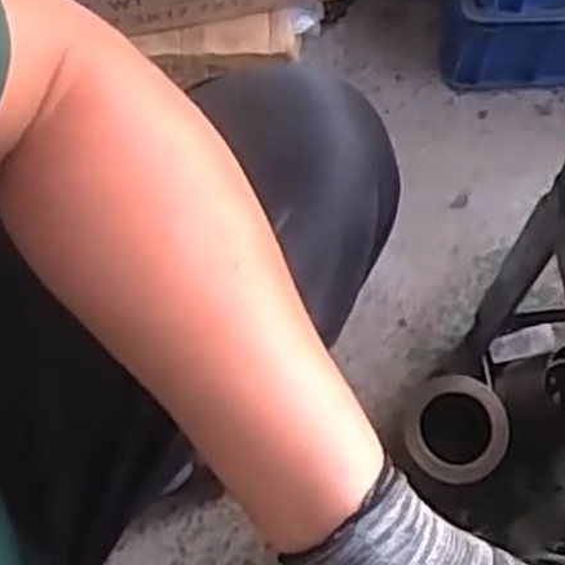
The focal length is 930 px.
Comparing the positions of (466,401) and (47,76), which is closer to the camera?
(47,76)

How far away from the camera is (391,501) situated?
0.408 m

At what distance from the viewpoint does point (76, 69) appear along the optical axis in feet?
1.362

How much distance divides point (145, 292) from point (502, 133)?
2.356 ft

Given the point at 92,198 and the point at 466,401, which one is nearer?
the point at 92,198

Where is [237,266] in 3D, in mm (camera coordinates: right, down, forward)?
(-20, -8, 422)

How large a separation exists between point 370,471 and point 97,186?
17.1 cm

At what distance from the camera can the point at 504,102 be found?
41.43 inches

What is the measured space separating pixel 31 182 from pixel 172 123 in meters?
0.067

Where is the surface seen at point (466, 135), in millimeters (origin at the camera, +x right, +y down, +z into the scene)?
(209, -168, 1041)

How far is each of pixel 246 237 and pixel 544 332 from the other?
22.52 inches

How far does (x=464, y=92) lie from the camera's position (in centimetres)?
104.8

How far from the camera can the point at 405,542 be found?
1.312 feet

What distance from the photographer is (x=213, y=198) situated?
426 mm

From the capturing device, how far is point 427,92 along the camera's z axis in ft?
3.458

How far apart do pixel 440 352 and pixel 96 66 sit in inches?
23.84

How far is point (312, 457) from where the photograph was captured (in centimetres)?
40.8

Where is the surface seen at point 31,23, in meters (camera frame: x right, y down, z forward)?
(-0.111, -0.115, 0.412)

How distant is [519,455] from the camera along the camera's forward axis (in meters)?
0.876

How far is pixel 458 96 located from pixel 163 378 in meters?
0.716
